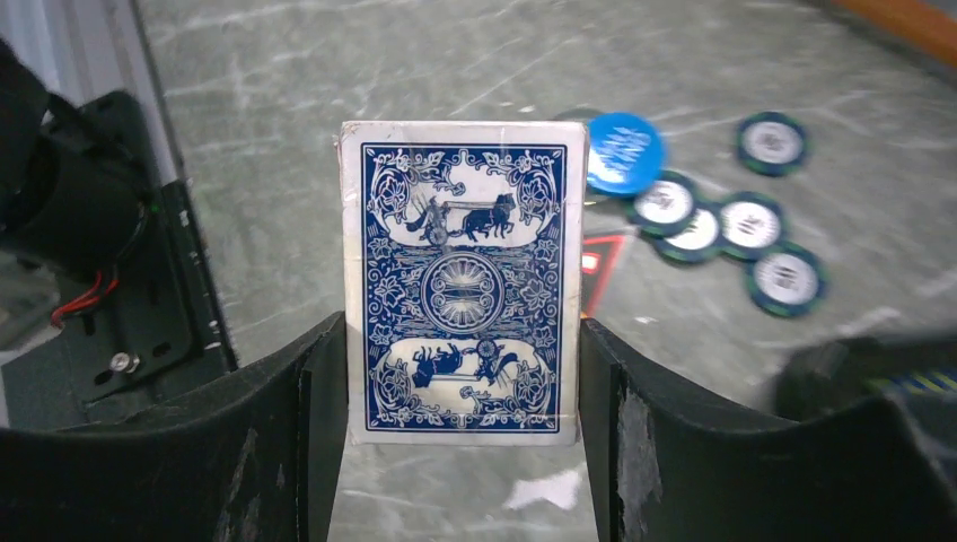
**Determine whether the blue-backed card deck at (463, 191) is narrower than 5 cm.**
No.

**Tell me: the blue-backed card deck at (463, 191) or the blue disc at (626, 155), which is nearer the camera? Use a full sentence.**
For the blue-backed card deck at (463, 191) versus the blue disc at (626, 155), closer to the camera is the blue-backed card deck.

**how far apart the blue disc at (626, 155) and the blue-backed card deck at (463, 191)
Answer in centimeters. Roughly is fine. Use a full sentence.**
The actual distance between the blue disc at (626, 155) and the blue-backed card deck at (463, 191) is close to 16 cm.

